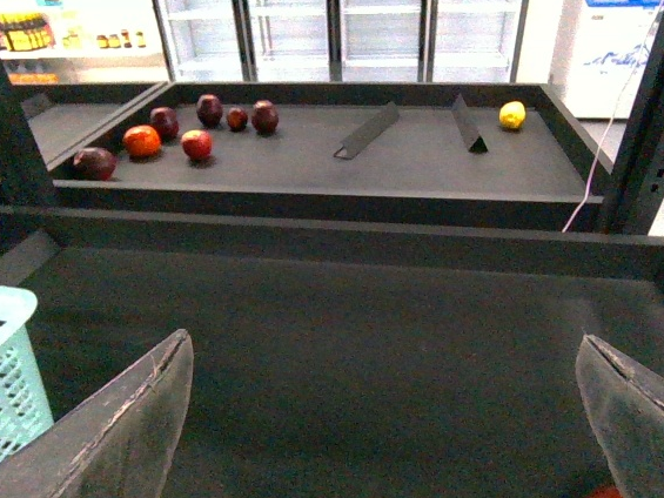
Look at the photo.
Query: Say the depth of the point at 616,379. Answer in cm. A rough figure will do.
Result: 8
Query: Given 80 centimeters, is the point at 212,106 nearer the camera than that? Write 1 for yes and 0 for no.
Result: 0
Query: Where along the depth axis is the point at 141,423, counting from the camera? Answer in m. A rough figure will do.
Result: 0.08
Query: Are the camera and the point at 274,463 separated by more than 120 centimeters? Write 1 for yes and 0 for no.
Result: 0
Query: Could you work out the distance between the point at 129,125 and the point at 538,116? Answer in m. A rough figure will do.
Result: 1.20
